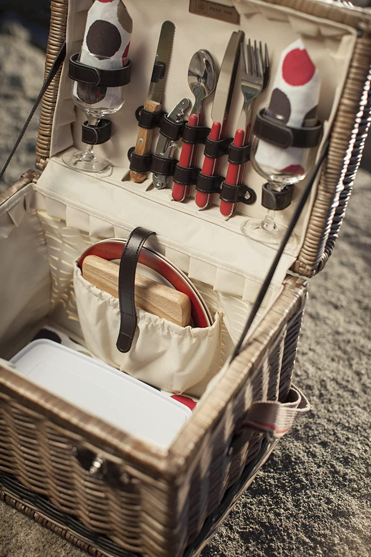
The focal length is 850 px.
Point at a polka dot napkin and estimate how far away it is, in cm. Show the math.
Pixel: (292, 108)
Endpoints: (283, 172), (301, 39)
Size in pixels = sqrt((301 - 283)^2 + (172 - 39)^2) = 134 px
Real size ≈ 13.0 cm
Distance = focal length * real size / size in pixels = 850 * 13.0 / 134 = 82.5 cm
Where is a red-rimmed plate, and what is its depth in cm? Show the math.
Pixel: (159, 268)
Endpoints: (100, 241), (211, 318)
Size in pixels = sqrt((211 - 100)^2 + (318 - 241)^2) = 135 px
Real size ≈ 15.3 cm
Distance = focal length * real size / size in pixels = 850 * 15.3 / 135 = 96.3 cm
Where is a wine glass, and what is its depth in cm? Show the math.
Pixel: (94, 110)
Endpoints: (85, 171), (102, 56)
Size in pixels = sqrt((102 - 85)^2 + (171 - 56)^2) = 116 px
Real size ≈ 12.7 cm
Distance = focal length * real size / size in pixels = 850 * 12.7 / 116 = 93.1 cm
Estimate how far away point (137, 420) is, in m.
0.925
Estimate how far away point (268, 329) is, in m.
0.831
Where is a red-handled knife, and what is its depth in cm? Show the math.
Pixel: (222, 106)
Endpoints: (202, 208), (236, 32)
Size in pixels = sqrt((236 - 202)^2 + (208 - 32)^2) = 179 px
Real size ≈ 18.6 cm
Distance = focal length * real size / size in pixels = 850 * 18.6 / 179 = 88.3 cm
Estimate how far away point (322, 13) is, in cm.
79.5
